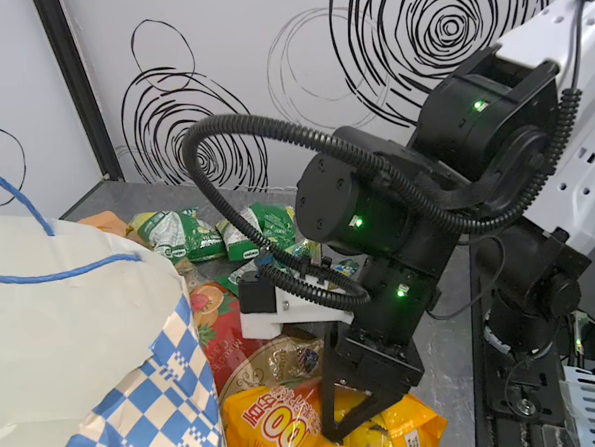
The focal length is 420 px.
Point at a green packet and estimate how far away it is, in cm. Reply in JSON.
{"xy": [179, 235], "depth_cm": 62.9}
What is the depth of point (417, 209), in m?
0.243
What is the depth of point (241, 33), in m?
0.687
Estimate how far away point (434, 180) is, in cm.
25.0
